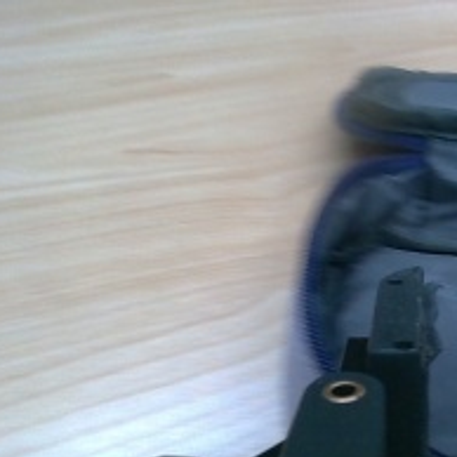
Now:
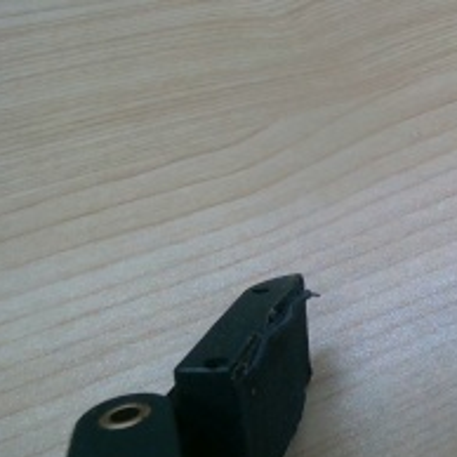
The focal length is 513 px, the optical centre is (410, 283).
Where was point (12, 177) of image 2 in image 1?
[44, 337]
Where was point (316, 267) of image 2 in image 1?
hidden
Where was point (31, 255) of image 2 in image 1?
[59, 411]
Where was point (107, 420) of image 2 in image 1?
on the gripper
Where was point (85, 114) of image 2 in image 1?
[110, 279]
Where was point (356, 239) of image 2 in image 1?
hidden
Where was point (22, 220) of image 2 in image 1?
[51, 377]
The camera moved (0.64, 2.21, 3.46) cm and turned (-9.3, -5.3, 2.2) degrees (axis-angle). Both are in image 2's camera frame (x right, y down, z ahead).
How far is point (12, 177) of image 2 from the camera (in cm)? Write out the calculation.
Same point in image 1: (44, 337)
Lens distortion: small
Without the rotation = (44, 337) rotated by (9.3, 5.3, -2.2) degrees = (114, 265)
Parallax in x = 114 − 12 = 102 px
Pixels from centre = 114 − 410 = -296 px
Depth = (focal length × move right − pixels from centre × move ahead) ÷ parallax = (513 × 0.64 − (-296) × 3.46) ÷ 102 = (328.32 − (-1024.16)) ÷ 102 = 1352.48 ÷ 102 = 13.3 cm
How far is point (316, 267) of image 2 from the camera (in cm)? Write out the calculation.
Same point in image 1: hidden, so can't triangulate
Estimated depth ≈ 12.1 cm
